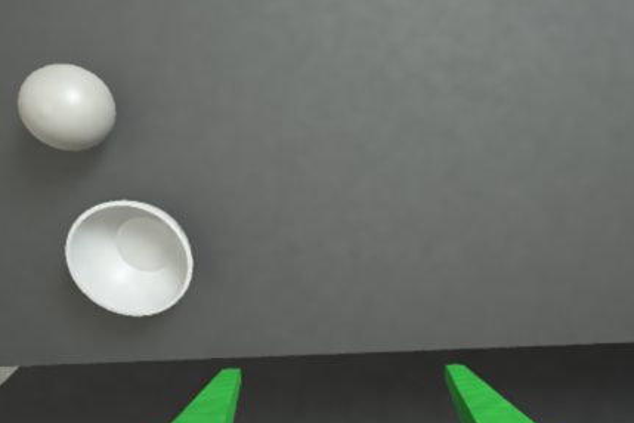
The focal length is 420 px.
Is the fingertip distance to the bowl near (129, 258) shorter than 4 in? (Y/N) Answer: N
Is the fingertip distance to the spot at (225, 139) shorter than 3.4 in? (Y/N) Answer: N
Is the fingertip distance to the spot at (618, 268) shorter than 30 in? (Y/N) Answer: Y
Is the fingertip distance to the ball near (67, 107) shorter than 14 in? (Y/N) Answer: Y
